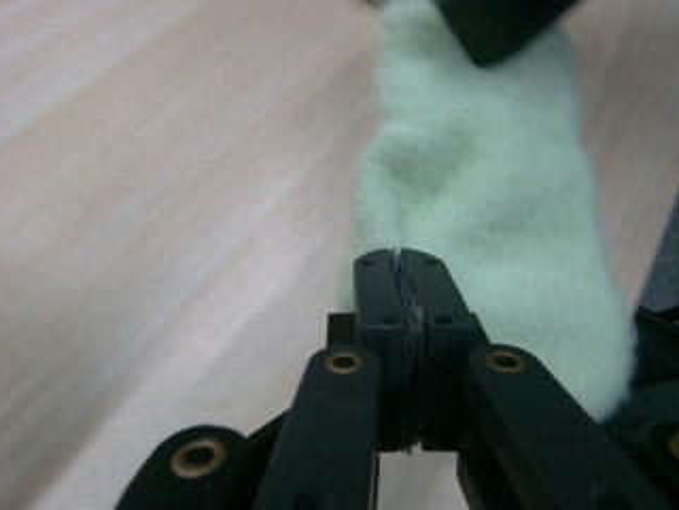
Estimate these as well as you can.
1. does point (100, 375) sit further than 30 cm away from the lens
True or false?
False
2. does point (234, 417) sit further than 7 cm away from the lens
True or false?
True
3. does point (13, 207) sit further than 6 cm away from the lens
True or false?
True
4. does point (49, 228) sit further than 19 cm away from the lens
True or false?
False
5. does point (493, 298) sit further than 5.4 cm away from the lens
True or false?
True
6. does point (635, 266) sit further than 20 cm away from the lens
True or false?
False
